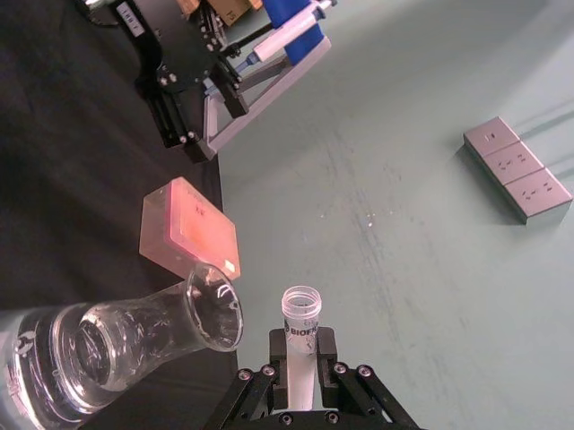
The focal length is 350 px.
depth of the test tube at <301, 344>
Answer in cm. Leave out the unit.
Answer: 15.0
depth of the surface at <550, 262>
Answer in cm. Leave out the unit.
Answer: 65.7
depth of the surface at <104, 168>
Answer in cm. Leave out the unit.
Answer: 36.5
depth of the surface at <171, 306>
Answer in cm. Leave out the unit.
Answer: 16.4
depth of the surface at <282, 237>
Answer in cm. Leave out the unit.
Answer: 95.0
